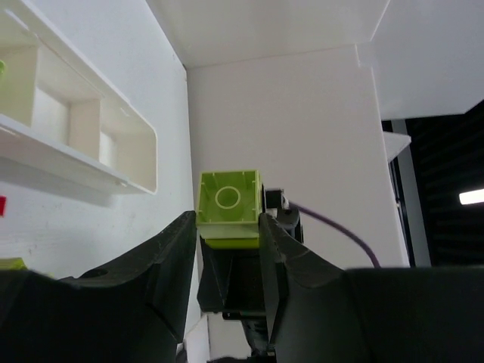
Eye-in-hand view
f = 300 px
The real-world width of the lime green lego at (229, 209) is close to 34 mm.
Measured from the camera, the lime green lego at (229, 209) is 155 mm away.
